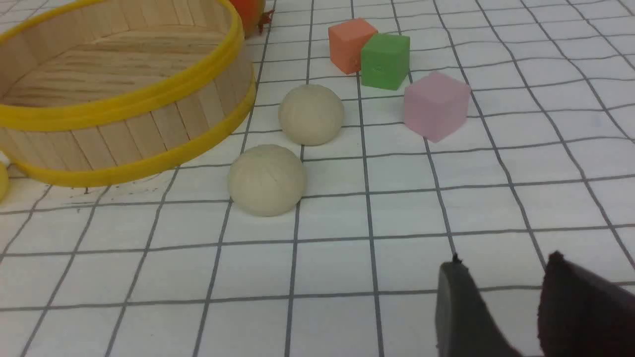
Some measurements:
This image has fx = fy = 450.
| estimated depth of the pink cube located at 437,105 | 12.6 in. |
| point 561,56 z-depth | 15.7 in. |
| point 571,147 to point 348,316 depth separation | 3.2 in. |
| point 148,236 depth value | 11.8 in. |
